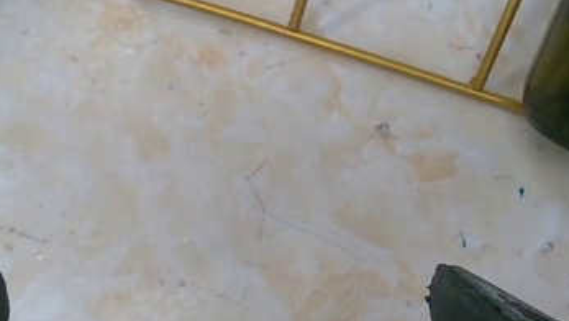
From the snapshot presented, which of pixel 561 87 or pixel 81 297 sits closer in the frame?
pixel 561 87

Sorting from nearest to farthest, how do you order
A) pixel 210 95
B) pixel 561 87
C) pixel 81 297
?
pixel 561 87 → pixel 81 297 → pixel 210 95

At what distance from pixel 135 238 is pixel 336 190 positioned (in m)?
0.090

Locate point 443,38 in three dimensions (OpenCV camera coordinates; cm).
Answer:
(7.2, -5.6, 33.3)

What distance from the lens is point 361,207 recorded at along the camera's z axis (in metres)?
0.308

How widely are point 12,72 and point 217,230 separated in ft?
0.405

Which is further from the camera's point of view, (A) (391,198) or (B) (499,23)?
(B) (499,23)

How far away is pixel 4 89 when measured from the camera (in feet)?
1.060

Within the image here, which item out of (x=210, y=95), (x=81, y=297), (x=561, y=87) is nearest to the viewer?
(x=561, y=87)

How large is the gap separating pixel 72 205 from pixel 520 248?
7.60 inches

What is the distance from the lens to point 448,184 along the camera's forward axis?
31.2 cm

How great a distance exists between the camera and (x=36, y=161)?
31.3 centimetres

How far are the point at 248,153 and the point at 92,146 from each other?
0.070 meters

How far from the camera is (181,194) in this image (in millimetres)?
309

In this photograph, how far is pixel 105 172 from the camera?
312 millimetres

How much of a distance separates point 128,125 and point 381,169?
11.4 centimetres

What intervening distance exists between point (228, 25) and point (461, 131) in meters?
0.117

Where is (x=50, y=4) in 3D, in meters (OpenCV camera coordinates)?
(-0.113, -0.075, 0.337)

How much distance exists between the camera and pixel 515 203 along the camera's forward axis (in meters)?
0.309

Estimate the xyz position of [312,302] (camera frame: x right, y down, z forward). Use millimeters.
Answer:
(11, 59, 296)

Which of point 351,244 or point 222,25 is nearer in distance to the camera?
point 351,244

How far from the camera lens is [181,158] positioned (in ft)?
1.030

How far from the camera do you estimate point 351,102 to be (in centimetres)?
32.3
